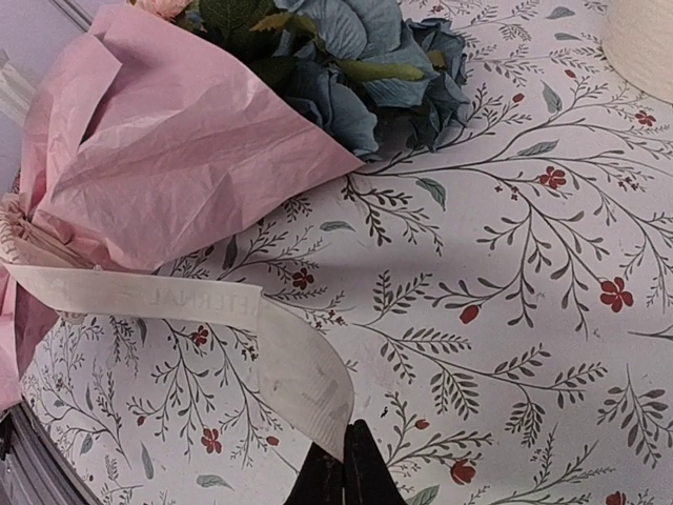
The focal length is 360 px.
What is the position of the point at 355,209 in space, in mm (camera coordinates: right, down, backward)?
(11, -25, -224)

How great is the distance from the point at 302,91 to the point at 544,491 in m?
0.23

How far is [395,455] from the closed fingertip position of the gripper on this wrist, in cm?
8.5

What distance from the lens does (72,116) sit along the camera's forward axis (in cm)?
14.2

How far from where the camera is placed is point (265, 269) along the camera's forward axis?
235 mm

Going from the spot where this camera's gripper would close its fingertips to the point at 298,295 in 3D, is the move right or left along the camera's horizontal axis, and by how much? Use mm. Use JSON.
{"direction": "left", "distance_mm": 26}

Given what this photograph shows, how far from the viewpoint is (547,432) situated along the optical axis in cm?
13.2

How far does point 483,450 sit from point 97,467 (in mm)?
313

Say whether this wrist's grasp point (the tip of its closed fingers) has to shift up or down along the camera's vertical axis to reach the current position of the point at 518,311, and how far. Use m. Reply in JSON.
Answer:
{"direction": "up", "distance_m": 0.022}

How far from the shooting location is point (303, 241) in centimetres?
23.1

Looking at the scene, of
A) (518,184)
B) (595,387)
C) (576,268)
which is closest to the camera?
(595,387)

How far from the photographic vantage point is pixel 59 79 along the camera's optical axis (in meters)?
0.15

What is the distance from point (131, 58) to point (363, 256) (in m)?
0.17

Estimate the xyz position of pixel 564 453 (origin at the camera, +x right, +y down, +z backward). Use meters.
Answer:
(0.105, 0.095, -0.125)

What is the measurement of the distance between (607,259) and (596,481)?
0.11 m

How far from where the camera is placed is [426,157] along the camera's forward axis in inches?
8.61

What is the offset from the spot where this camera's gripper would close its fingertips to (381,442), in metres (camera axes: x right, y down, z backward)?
(0.020, 0.045, -0.069)

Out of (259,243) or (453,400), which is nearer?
(453,400)

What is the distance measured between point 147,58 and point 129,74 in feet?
0.04

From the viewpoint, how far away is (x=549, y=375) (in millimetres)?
143

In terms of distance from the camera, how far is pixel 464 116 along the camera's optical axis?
0.22 m

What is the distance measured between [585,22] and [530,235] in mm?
214

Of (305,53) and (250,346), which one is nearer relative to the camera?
(305,53)

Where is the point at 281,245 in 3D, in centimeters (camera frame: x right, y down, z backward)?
(-3.8, -0.3, -23.7)

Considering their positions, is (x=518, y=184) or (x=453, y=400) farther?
(x=518, y=184)

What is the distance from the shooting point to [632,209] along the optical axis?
151 millimetres

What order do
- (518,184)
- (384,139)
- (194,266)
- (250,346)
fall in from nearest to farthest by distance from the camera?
(518,184), (250,346), (384,139), (194,266)
